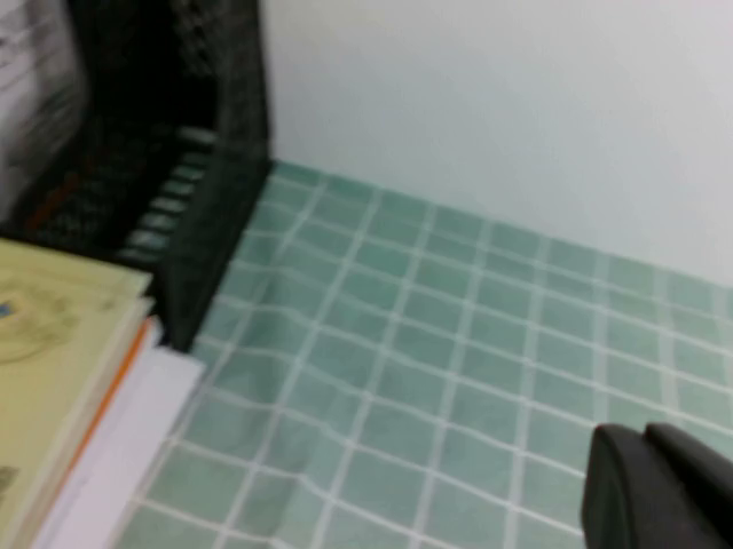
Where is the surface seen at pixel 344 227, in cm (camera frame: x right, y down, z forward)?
(-1.1, -4.4, 54.6)

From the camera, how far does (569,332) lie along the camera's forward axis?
499 millimetres

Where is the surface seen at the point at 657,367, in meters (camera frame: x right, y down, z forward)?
(0.210, 0.059, 0.487)

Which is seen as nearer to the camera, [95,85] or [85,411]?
[85,411]

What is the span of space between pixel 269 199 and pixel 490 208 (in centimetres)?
18.2

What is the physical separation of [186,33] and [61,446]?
0.361 meters

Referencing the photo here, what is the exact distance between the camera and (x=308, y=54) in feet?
1.701

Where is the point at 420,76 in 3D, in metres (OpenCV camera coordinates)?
(0.046, -0.152, 0.507)

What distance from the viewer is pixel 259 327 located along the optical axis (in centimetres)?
45.2

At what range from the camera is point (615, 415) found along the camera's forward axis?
44.9 cm

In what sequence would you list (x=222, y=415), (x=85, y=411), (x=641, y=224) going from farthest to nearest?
(x=641, y=224), (x=222, y=415), (x=85, y=411)

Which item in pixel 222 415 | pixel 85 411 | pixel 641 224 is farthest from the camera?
pixel 641 224

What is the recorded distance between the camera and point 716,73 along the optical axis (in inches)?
17.69

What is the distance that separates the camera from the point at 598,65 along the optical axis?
467 mm

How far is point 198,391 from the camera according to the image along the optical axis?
0.408 meters

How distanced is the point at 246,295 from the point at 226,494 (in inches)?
5.95

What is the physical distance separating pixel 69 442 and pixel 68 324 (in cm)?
5.8

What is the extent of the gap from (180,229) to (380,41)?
21.9 cm

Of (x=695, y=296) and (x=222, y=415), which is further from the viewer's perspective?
(x=695, y=296)

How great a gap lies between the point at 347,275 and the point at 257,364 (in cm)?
11.0

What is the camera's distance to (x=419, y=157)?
21.96 inches

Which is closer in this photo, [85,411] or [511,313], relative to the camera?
[85,411]

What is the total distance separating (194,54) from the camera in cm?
53.4
